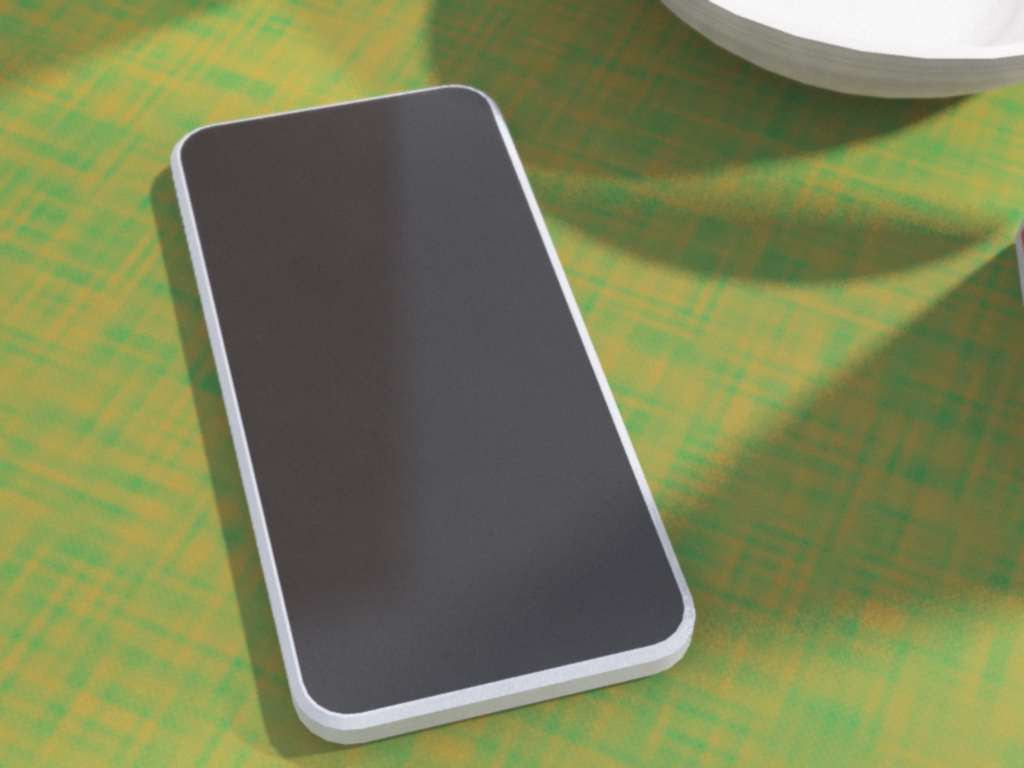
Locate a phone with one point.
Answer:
[420,418]

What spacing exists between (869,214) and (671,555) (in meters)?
0.103

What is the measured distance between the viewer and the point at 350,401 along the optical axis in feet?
1.101

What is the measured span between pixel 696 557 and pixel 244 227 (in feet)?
0.369

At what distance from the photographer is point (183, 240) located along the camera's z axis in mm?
370

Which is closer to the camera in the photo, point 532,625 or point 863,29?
point 532,625

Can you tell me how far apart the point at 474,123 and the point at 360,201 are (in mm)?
33

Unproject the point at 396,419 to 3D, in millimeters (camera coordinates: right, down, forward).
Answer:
(-21, 7, 333)

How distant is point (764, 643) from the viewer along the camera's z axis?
1.037 ft

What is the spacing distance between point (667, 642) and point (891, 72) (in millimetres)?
127

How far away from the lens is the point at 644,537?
31.9 cm

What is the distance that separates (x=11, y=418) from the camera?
341 mm

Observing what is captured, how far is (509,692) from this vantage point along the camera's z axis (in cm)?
30.1

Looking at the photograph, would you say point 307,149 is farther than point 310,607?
Yes

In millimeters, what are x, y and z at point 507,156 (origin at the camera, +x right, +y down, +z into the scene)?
(-1, -47, 377)

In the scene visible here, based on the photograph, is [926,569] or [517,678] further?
[926,569]

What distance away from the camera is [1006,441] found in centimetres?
34.5

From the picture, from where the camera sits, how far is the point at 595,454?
33.0 centimetres
